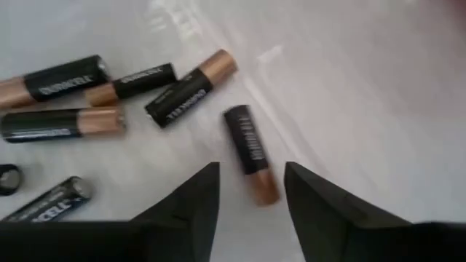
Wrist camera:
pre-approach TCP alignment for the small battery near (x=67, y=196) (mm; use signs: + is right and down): [-81, 6]
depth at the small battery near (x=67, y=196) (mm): 100
